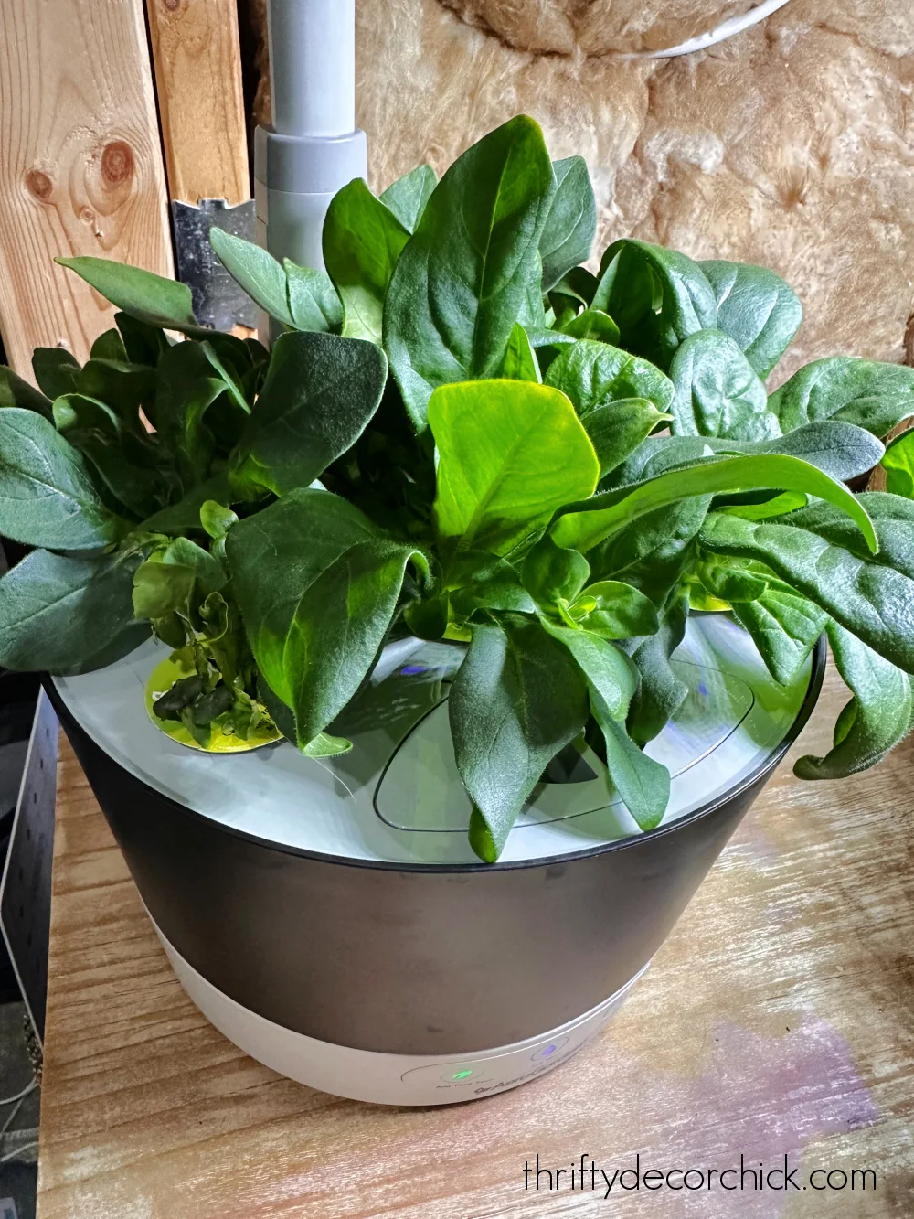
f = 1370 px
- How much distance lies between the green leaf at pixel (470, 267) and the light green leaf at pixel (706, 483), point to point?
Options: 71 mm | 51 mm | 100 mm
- 100 mm
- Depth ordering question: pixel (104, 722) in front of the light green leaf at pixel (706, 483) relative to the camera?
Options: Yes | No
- No
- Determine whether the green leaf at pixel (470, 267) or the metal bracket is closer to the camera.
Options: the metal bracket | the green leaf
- the green leaf
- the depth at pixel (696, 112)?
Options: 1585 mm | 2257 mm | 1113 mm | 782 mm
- 782 mm
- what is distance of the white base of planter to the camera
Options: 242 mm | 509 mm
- 509 mm
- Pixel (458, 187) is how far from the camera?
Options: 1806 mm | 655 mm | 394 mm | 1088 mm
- 394 mm
